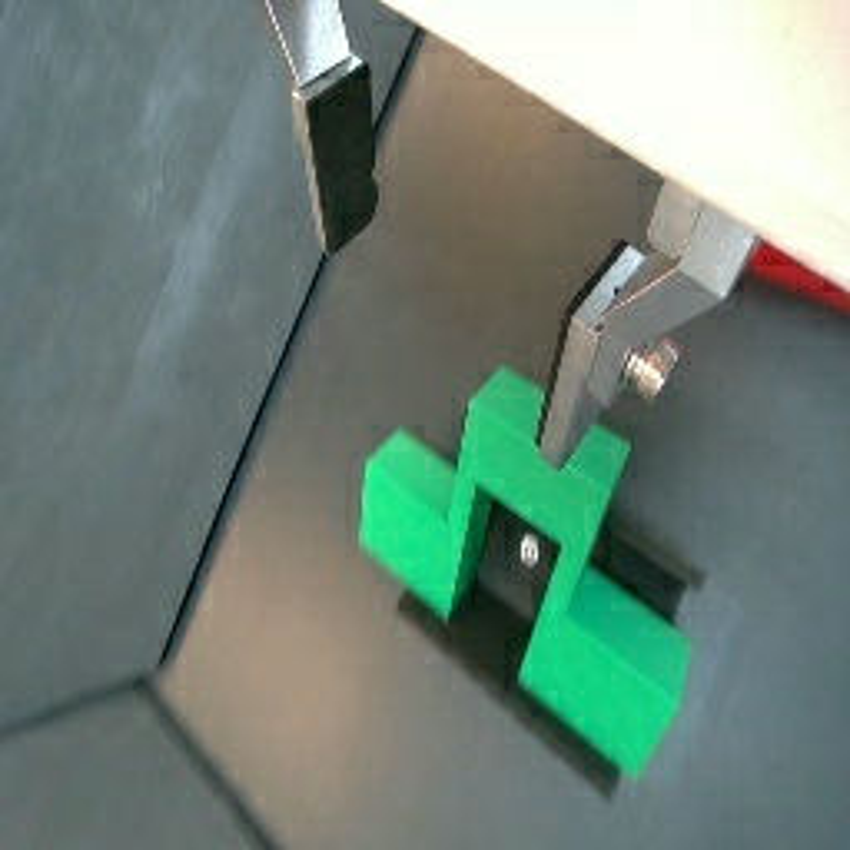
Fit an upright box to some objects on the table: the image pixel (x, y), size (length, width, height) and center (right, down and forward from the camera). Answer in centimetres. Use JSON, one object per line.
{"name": "green plastic block", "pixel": [602, 662], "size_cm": [15.9, 9.5, 9.3], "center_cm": [4.6, 4.1, 24.7]}

